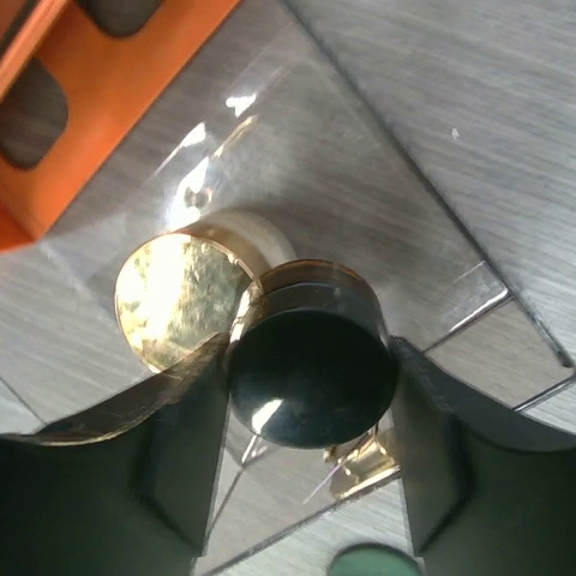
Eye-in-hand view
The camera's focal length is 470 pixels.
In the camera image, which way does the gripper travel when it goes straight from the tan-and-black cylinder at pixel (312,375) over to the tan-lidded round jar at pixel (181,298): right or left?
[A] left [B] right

A

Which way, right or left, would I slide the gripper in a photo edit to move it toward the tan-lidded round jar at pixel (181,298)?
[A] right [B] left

B

